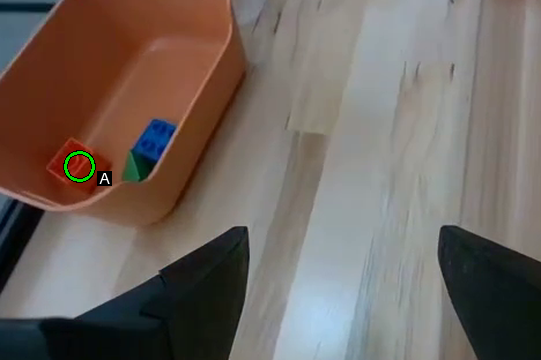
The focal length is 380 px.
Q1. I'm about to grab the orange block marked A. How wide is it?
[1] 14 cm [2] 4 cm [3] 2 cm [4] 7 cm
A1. [2]

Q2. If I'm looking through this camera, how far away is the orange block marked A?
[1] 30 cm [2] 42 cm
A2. [1]

